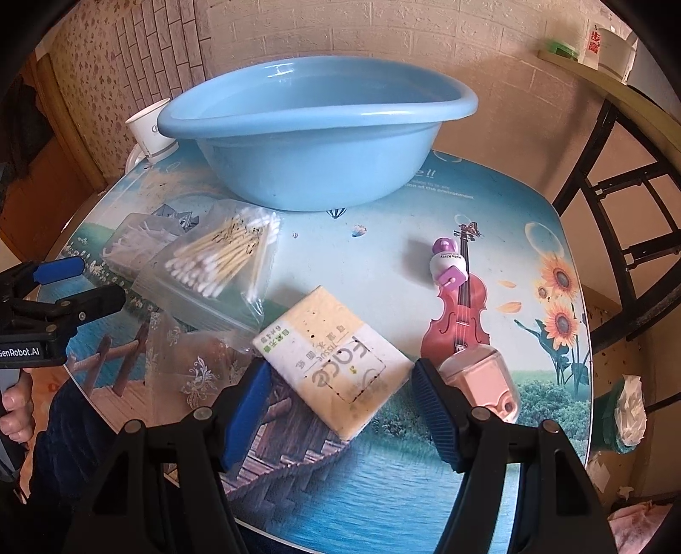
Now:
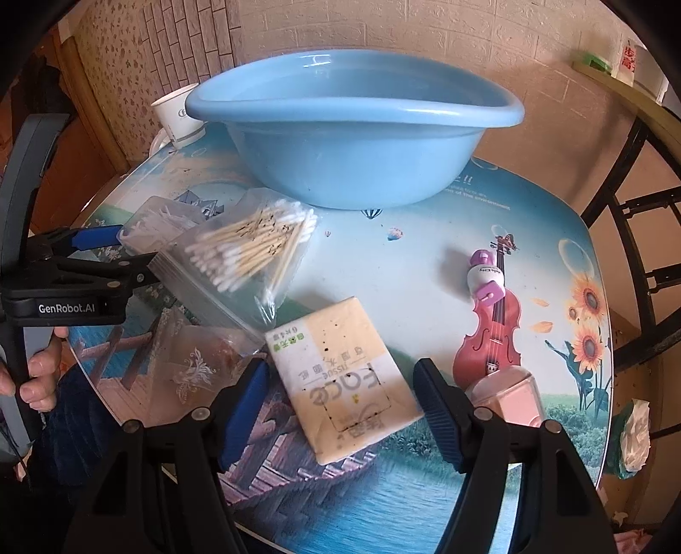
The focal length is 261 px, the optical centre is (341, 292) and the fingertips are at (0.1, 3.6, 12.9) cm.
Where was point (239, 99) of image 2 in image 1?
[208, 116]
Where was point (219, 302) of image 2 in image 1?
[207, 306]
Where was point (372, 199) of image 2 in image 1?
[335, 199]
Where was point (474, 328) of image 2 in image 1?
[440, 313]
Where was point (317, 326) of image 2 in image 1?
[297, 319]
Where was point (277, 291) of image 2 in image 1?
[258, 289]
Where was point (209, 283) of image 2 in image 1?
[194, 291]
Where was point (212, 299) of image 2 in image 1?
[199, 305]
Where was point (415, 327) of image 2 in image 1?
[382, 316]
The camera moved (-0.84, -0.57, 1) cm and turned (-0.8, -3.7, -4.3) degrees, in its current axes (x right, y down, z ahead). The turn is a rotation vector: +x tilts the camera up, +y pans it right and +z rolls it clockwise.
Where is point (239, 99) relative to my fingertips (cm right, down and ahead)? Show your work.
In image 1: (208, 116)
Lens distortion: too large to triangulate
Depth ≈ 17.6 cm
Right of the camera ≈ -9.3 cm
Down from the camera ≈ -17.6 cm
From the fingertips = (right, down, depth) - fingertips = (-9.3, -17.6, 17.6) - (0.1, 3.6, 12.9) = (-9.4, -21.2, 4.7) cm
Between the fingers? no
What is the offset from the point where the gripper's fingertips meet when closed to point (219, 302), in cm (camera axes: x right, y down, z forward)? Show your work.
In image 1: (207, 306)
Lens distortion: small
Corrected for the turn = (207, 306) rotated by (0.8, 3.7, 4.3) degrees = (227, 293)
Shift in y = 293 - 302 = -9 px, too small to triangulate
Depth ≈ 11.6 cm
Right of the camera ≈ -5.8 cm
Down from the camera ≈ 0.5 cm
From the fingertips = (right, down, depth) - fingertips = (-5.8, 0.5, 11.6) - (0.1, 3.6, 12.9) = (-5.9, -3.1, -1.3) cm
Between the fingers? no
